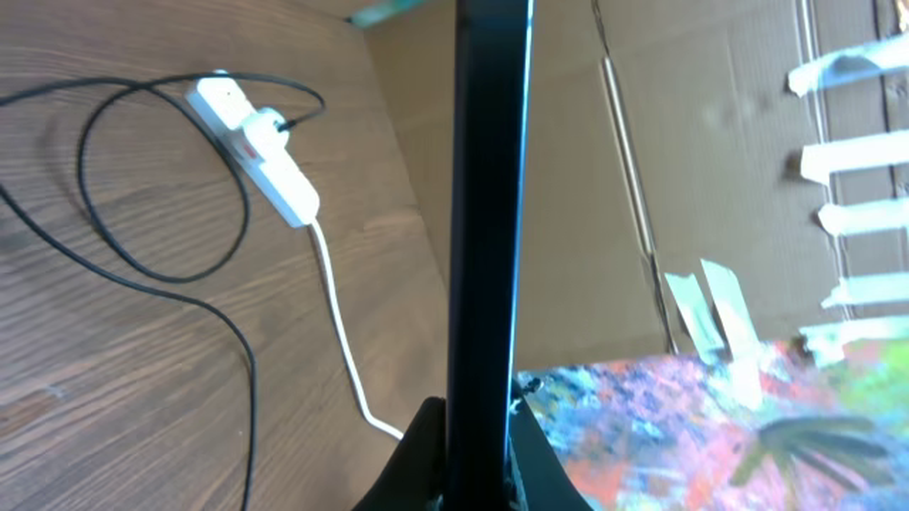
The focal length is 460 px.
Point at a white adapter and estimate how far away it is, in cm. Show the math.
Location: (245, 128)
Edge pixels: (207, 79), (317, 207)
Apparent span = √((317 - 207)² + (207 - 79)²) = 169 px
Real span ≈ 19.8 cm
Depth = focal length · real span / apparent span = 460 · 19.8 / 169 = 53.9 cm
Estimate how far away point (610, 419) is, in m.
1.05
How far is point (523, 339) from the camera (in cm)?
103.0
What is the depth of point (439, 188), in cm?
98.7
